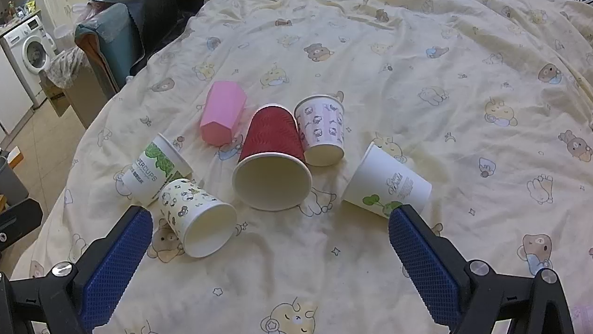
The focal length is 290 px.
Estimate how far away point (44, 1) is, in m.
2.12
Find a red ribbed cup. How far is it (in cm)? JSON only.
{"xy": [272, 163], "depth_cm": 29.9}
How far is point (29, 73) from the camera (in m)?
2.03
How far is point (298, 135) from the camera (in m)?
0.37
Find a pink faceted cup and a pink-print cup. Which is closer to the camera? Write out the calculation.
Pink faceted cup: pixel (223, 112), depth ≈ 43.0 cm
Pink-print cup: pixel (321, 128), depth ≈ 34.9 cm
Comparison: 34.9 < 43.0
Answer: pink-print cup
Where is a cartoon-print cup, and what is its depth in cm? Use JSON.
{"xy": [197, 217], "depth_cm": 26.3}
